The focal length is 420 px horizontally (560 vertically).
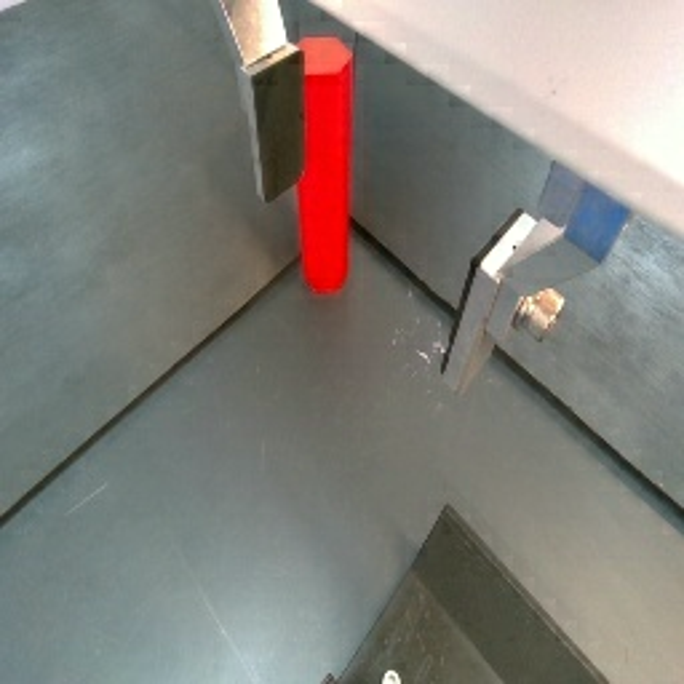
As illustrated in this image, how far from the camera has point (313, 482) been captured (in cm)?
29.6

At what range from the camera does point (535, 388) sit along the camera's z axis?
326mm

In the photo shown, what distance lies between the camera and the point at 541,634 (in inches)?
8.71

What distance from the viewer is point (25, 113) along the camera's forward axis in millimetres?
277

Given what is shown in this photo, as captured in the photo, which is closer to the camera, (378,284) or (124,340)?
(124,340)

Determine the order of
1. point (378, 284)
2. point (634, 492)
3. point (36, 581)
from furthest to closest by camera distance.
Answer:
point (378, 284) → point (634, 492) → point (36, 581)

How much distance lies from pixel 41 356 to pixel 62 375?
16 millimetres

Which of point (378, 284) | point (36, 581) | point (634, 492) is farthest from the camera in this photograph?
point (378, 284)

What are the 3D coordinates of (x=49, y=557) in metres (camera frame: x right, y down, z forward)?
(-0.189, 0.106, 0.275)

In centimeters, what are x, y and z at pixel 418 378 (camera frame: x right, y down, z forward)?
(6.7, 2.0, 33.4)

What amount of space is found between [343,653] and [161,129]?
0.305 metres

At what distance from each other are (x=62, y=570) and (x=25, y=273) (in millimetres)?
150

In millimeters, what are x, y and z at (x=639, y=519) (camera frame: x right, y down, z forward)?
(208, 89, 281)

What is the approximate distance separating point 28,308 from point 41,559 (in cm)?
12.6

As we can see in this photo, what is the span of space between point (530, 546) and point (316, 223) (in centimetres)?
23.2

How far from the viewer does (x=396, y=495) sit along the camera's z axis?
29.1cm

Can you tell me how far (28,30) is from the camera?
27.6cm

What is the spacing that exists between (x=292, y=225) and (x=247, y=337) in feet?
0.292

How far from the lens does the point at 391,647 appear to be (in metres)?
0.242

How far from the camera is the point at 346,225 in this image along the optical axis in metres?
0.348

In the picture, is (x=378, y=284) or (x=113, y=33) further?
(x=378, y=284)

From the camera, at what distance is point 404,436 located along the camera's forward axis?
12.24 inches

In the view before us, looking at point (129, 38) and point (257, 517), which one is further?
point (129, 38)
